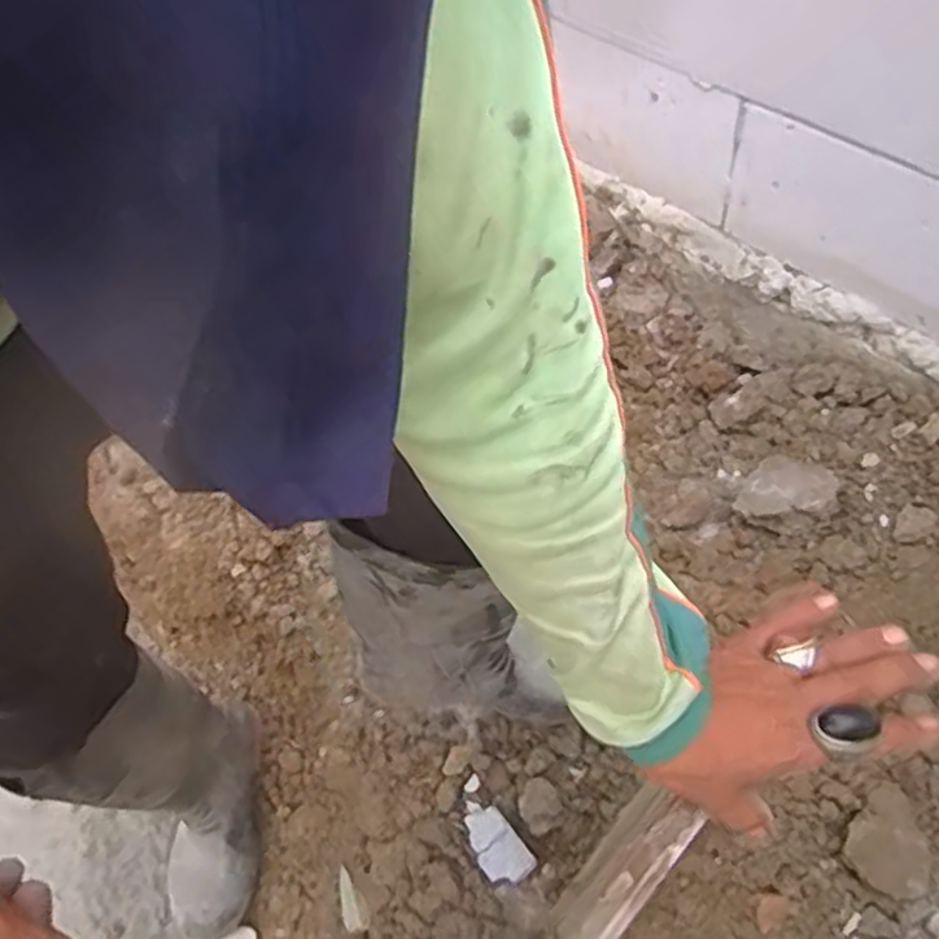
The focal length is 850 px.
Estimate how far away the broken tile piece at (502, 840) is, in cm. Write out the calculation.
Opposite edges: (468, 802), (525, 878)
Physical span ≈ 9.7 cm
Span in pixels = √((525 − 468)² + (878 − 802)²) = 95 px
Distance from the camera = focal length × physical span / span in pixels = 850 × 9.7 / 95 = 86.8 cm
